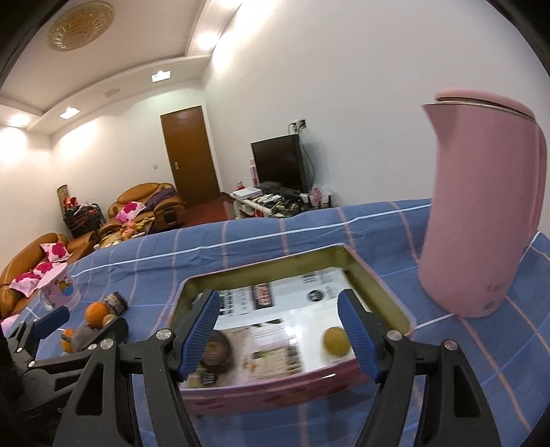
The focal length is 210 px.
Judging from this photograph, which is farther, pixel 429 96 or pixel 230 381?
pixel 429 96

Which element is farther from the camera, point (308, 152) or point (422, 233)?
point (308, 152)

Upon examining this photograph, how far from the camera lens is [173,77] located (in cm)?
287.1

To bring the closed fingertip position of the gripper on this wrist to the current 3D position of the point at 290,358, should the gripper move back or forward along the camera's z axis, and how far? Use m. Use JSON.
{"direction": "forward", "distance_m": 0.038}

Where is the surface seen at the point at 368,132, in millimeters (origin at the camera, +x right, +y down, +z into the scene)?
(513, -587, 1007)

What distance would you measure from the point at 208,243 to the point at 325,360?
23.3cm

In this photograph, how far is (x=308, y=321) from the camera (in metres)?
0.207

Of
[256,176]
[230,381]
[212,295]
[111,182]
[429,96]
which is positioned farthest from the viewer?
[111,182]

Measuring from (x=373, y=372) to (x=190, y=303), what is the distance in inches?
8.80

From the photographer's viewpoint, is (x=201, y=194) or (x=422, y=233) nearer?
(x=422, y=233)

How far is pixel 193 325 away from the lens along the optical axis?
81mm

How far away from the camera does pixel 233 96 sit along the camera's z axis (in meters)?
2.363

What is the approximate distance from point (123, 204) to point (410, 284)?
13.574 feet

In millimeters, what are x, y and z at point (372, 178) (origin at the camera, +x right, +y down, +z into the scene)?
(556, -340, 1120)

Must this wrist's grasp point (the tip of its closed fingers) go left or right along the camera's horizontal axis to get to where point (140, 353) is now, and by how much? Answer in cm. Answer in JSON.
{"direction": "left", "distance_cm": 5.5}

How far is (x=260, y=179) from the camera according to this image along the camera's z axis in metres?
2.118

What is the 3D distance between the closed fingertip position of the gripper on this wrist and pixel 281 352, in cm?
8.5

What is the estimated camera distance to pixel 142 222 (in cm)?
201.1

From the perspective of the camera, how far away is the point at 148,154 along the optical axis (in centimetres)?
337.6

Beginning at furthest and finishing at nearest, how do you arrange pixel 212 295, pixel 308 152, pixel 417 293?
1. pixel 308 152
2. pixel 417 293
3. pixel 212 295

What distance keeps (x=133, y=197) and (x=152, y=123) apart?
1534 millimetres

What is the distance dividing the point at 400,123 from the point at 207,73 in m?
3.843

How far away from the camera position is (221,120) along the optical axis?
3065 millimetres

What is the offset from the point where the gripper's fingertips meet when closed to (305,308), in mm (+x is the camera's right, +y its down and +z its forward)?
(30, 43, 95)

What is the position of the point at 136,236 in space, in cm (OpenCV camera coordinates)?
(-129.7, -0.5, 163.7)

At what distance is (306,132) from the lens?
1467 mm

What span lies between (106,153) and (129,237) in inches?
111.50
